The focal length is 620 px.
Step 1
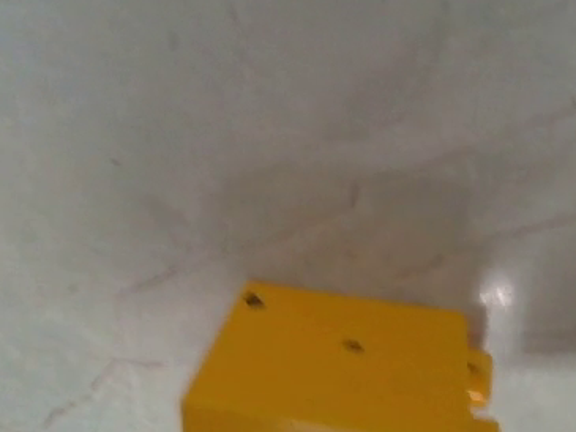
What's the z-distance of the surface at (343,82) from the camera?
Depth: 9.2 centimeters.

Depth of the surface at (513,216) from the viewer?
9.4 centimeters or so.

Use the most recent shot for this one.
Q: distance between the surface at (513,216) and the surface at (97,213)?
It's about 7.0 centimeters.

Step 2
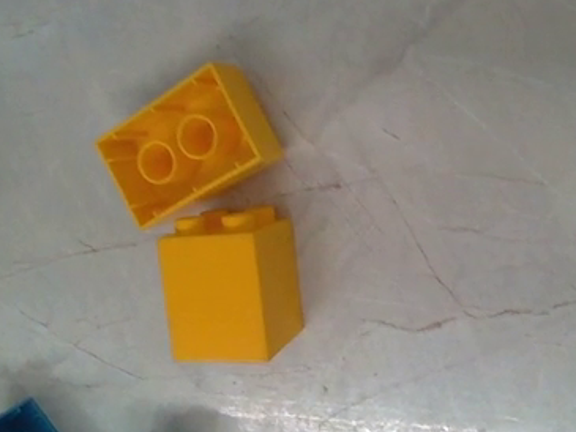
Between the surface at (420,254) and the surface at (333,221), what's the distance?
It's about 3.0 centimeters.

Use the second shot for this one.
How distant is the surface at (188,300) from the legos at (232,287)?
The distance is about 1.5 centimeters.

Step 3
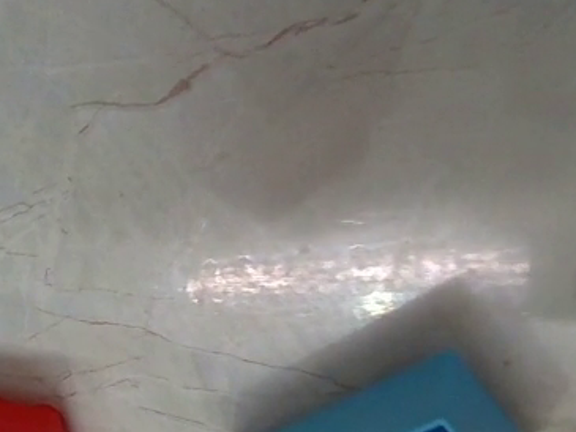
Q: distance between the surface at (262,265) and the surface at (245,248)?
Best guess: 0.5 centimeters.

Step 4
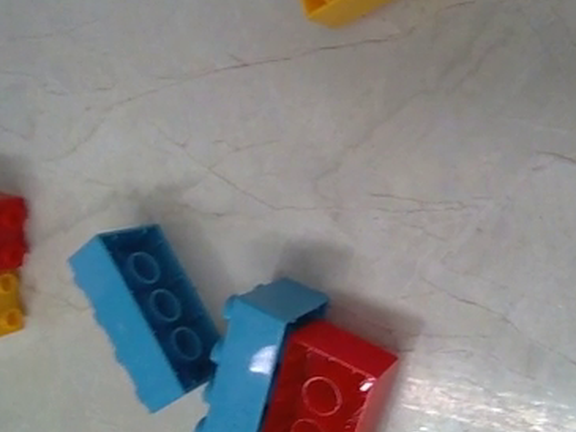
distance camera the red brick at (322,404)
Maybe 19.5 centimeters.

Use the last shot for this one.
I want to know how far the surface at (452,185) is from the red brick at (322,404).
Estimated: 8.0 centimeters.

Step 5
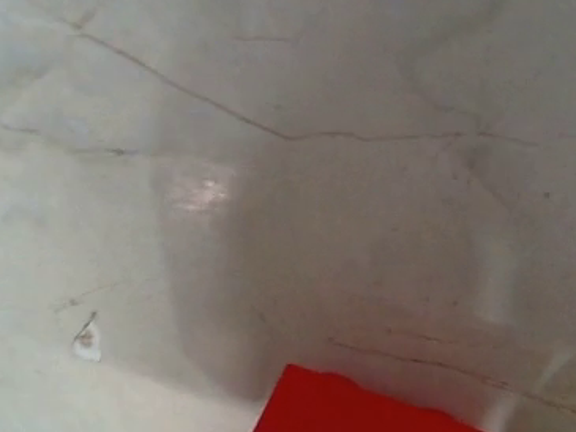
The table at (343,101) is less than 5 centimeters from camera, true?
no

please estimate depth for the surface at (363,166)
Close to 7.8 centimeters.

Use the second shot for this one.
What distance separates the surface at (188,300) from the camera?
It's 18.5 centimeters away.

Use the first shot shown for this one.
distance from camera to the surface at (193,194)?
That's 10.5 centimeters.

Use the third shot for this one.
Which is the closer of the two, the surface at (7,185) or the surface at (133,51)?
The surface at (133,51) is nearer.

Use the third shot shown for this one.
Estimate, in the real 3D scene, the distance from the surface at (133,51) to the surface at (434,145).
5.6 centimeters

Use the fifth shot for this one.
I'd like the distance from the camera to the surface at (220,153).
It's about 8.4 centimeters away.

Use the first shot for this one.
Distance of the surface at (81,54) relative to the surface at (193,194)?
It's about 2.7 centimeters.

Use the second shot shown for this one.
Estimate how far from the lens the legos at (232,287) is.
Roughly 17.9 centimeters.

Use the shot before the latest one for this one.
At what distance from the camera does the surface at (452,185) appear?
Close to 18.8 centimeters.

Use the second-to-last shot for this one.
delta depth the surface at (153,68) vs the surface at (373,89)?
4.2 centimeters more distance.

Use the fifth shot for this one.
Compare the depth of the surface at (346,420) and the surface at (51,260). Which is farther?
The surface at (51,260), by depth.

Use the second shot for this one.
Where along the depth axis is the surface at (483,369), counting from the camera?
The camera is 18.8 centimeters from the surface at (483,369).

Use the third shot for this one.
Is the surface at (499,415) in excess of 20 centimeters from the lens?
no

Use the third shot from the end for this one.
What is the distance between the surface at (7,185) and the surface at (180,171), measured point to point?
I'd say 4.1 centimeters.

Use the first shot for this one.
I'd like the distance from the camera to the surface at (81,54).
That's 9.9 centimeters.

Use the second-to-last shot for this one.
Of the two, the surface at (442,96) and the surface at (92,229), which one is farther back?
That would be the surface at (92,229).

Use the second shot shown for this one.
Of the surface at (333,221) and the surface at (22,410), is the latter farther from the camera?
yes

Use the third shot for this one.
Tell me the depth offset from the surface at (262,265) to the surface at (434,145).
Around -2.0 centimeters, I think.

